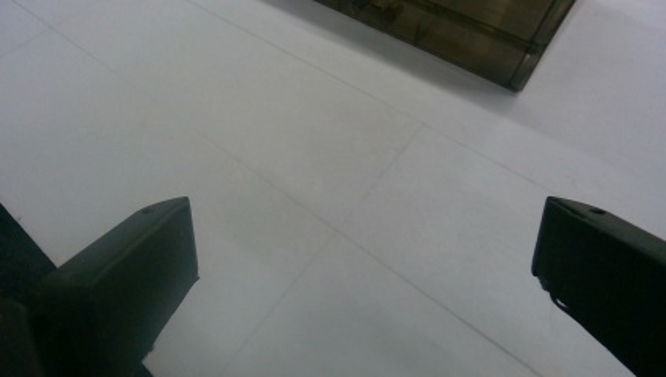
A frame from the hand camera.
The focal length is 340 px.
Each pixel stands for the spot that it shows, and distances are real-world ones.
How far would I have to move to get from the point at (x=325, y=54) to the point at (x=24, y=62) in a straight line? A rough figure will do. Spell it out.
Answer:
Nine inches
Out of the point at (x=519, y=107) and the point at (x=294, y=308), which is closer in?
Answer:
The point at (x=294, y=308)
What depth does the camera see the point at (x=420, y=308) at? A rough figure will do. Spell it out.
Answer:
Seven inches
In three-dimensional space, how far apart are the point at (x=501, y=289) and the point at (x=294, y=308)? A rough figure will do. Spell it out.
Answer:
Four inches
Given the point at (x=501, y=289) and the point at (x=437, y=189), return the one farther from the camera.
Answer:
The point at (x=437, y=189)
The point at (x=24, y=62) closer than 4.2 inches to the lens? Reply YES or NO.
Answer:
NO
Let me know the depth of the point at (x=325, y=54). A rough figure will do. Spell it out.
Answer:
Ten inches
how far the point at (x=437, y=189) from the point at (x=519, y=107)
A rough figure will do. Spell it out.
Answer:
Three inches
